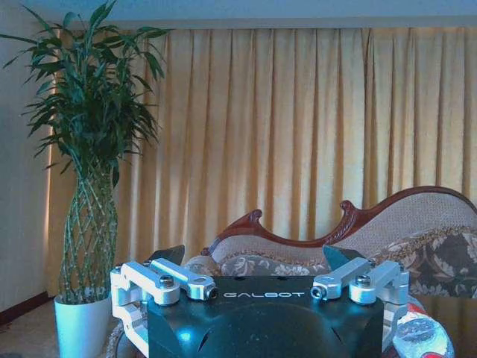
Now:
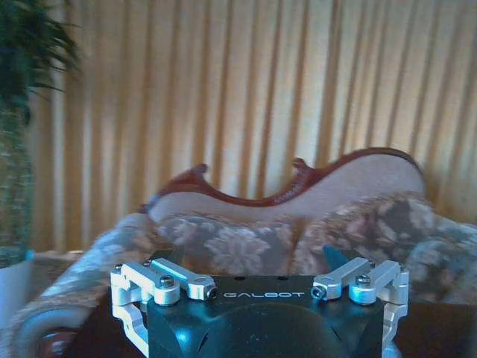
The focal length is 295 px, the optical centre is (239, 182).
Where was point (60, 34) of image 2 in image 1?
[143, 112]
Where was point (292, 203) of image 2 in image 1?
[343, 243]
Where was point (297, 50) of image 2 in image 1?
[336, 106]
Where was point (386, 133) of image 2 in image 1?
[433, 174]
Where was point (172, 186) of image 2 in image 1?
[230, 230]
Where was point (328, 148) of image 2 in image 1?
[375, 191]
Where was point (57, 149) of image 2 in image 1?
[133, 204]
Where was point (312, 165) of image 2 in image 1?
[360, 207]
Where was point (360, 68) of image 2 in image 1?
[397, 116]
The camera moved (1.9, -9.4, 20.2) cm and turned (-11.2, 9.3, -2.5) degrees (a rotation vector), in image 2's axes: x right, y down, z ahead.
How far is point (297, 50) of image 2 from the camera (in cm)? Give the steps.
Same point in image 1: (336, 106)
Lens distortion: small
Corrected for the turn = (336, 106) rotated by (11.2, -9.3, 2.5) degrees = (295, 49)
Parallax in x = 295 − 297 = -2 px, too small to triangulate
Estimated depth ≈ 210.4 cm
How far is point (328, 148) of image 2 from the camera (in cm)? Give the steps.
Same point in image 1: (375, 191)
Lens distortion: small
Corrected for the turn = (375, 191) rotated by (11.2, -9.3, 2.5) degrees = (322, 139)
Parallax in y = 139 − 148 = -9 px, too small to triangulate
Estimated depth ≈ 227.1 cm
